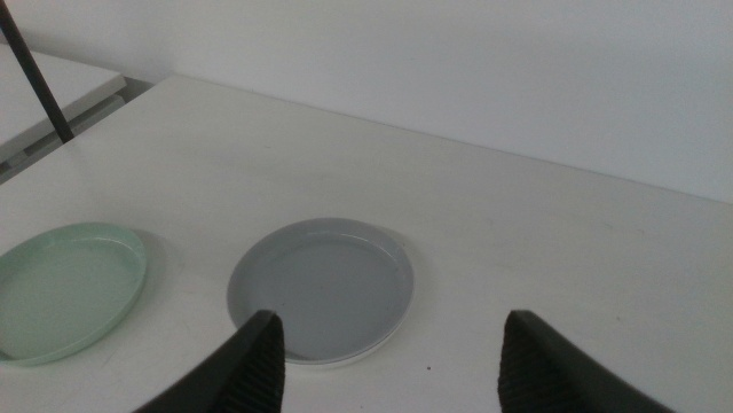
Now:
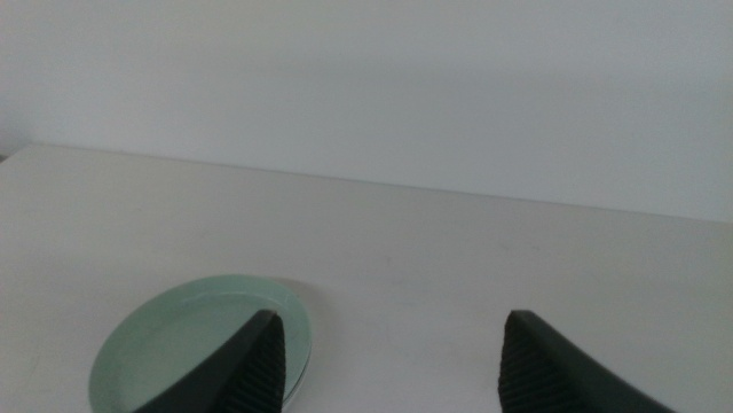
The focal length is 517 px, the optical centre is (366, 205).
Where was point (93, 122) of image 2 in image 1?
[231, 61]
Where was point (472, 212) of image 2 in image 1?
[581, 187]
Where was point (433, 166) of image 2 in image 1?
[547, 137]
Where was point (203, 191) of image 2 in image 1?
[324, 136]
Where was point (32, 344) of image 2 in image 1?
[180, 252]
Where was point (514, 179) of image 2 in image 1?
[630, 159]
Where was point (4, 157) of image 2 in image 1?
[151, 85]
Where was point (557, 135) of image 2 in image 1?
[684, 120]
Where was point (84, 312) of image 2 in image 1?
[222, 231]
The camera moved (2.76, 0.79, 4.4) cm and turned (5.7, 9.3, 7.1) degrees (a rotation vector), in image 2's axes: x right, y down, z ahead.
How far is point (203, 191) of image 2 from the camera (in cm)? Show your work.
Same point in image 1: (324, 136)
Lens distortion: small
With the camera's turn undone = (324, 136) rotated by (-5.7, -9.3, -7.1) degrees = (233, 198)
Parallax in x = 233 − 203 = 30 px
Pixels from centre = 233 − 366 = -133 px
Depth = (focal length × move right − pixels from centre × move ahead) ÷ parallax = (517 × 2.76 − (-133) × 4.4) ÷ 30 = (1426.92 − (-585.2)) ÷ 30 = 2012.12 ÷ 30 = 67.1 cm
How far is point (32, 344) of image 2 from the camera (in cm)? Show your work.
Same point in image 1: (180, 252)
Lens distortion: small
With the camera's turn undone = (180, 252) rotated by (-5.7, -9.3, -7.1) degrees = (86, 341)
Parallax in x = 86 − 32 = 54 px
Pixels from centre = 86 − 366 = -280 px
Depth = (focal length × move right − pixels from centre × move ahead) ÷ parallax = (517 × 2.76 − (-280) × 4.4) ÷ 54 = (1426.92 − (-1232)) ÷ 54 = 2658.92 ÷ 54 = 49.2 cm
